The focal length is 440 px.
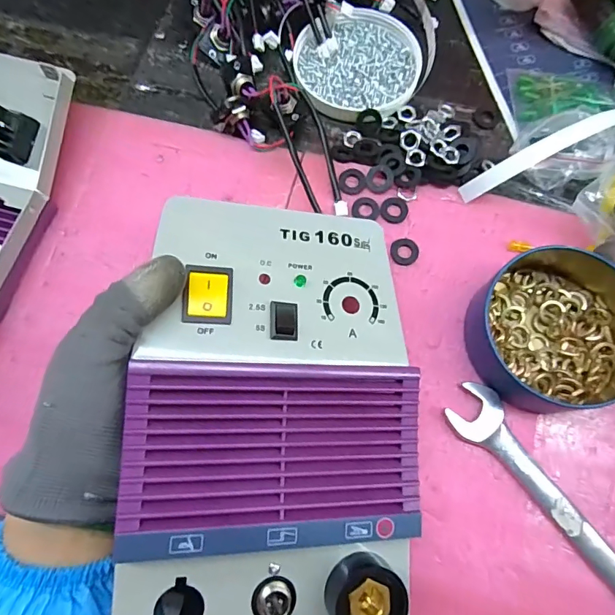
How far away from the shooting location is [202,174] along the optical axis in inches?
12.77

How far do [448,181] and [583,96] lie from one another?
13.4 centimetres

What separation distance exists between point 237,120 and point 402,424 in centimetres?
24.1

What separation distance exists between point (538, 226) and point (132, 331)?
274mm

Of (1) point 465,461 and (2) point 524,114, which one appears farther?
(2) point 524,114

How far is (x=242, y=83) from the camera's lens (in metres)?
0.323

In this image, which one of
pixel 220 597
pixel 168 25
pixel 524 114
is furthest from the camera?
pixel 168 25

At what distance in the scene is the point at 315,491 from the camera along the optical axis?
218 millimetres

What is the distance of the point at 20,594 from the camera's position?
20.9cm

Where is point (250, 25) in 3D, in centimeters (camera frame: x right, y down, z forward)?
(-4.5, -22.3, 34.8)

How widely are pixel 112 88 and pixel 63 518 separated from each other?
12.31 inches

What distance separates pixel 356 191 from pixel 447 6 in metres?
0.202

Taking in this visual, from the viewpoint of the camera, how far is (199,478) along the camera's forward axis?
20.8cm

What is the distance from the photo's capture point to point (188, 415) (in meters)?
0.210

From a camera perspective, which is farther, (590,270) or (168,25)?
(168,25)

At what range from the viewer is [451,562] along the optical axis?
0.806ft

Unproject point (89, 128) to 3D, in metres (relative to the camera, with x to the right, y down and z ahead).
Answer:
(-0.165, -0.136, 0.336)

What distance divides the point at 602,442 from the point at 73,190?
39.0 cm

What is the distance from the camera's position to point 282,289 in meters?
0.242

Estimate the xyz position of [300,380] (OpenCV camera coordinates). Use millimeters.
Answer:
(-3, 37, 221)

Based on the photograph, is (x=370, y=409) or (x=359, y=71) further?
(x=359, y=71)

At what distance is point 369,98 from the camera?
33.9cm

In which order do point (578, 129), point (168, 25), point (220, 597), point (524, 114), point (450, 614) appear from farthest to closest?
1. point (168, 25)
2. point (524, 114)
3. point (578, 129)
4. point (450, 614)
5. point (220, 597)
